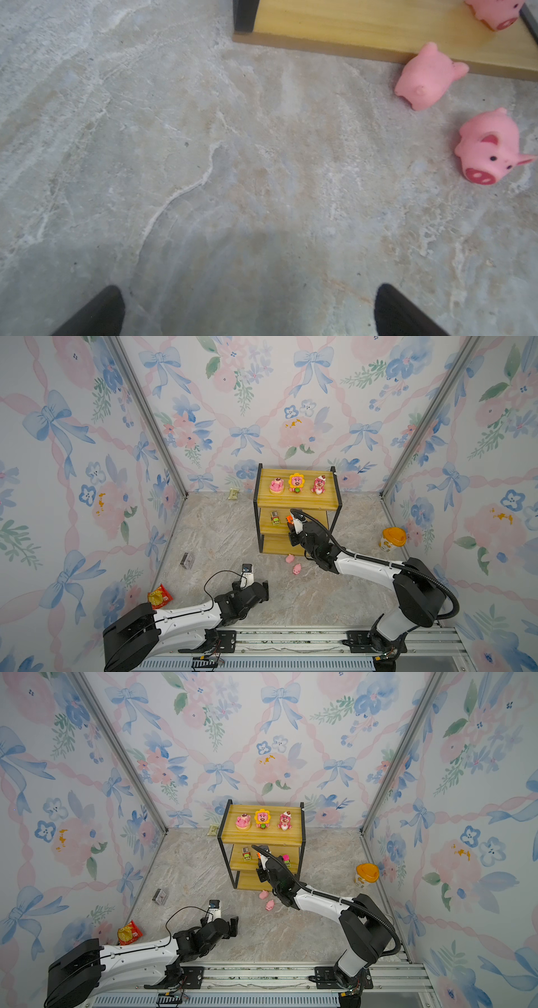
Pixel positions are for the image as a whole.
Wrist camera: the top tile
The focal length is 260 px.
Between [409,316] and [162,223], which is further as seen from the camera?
[162,223]

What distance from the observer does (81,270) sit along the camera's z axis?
0.12 meters

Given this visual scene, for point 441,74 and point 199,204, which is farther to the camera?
point 441,74

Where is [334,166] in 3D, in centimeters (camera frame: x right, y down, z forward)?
(4.1, -0.2, 16.9)

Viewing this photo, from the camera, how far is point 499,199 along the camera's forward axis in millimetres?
194

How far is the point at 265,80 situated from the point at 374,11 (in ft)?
0.37

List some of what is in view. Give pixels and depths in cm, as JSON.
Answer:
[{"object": "grey marble-look counter", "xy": [85, 120], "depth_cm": 13.7}, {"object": "tail-first pig", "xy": [425, 78], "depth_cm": 18.2}, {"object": "snout-first pig", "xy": [487, 148], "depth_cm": 17.6}]

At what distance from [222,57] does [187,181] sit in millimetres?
86

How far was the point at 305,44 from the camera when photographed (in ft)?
0.62

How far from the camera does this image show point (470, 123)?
0.630 ft

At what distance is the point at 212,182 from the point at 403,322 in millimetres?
101

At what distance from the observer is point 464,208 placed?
0.603 feet

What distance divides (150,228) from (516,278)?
217mm

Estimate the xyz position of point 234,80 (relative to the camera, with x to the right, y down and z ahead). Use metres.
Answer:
(-0.024, -0.055, 0.170)

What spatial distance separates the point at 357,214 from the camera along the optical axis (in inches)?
6.38

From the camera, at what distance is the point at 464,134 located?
193 millimetres

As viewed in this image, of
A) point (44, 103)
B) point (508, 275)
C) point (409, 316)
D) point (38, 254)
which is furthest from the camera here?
point (508, 275)

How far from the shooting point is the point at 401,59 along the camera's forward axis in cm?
21.1
